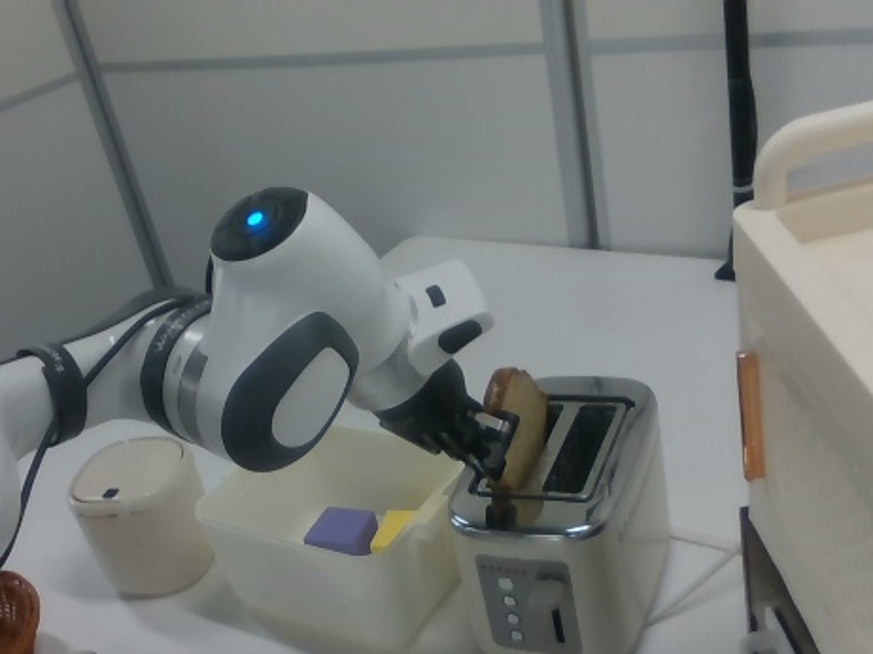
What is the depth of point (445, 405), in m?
0.864
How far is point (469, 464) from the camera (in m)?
0.976
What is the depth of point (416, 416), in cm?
85.9
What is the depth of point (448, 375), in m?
0.861
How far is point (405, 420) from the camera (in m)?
0.863
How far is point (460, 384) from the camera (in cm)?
87.4
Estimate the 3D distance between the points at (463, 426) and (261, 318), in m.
0.232
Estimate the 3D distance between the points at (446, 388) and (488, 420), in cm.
5.4
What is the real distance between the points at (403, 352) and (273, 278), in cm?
12.7
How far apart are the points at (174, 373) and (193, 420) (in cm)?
3.4
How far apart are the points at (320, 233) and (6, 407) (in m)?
0.220
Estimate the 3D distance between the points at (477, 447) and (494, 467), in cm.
3.9
